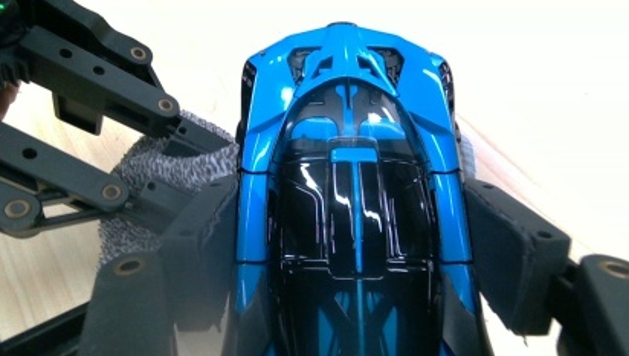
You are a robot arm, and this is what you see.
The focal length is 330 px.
Find the distance between the point at <431, 98> and the camera. Roughly 90 millimeters.
Compare the depth of the point at <187, 194> and the blue toy car seen at <353, 184>. Which is farther? The point at <187, 194>.
Can you tell if the point at <472, 106> is more than 300 millimeters away from the camera? Nope.
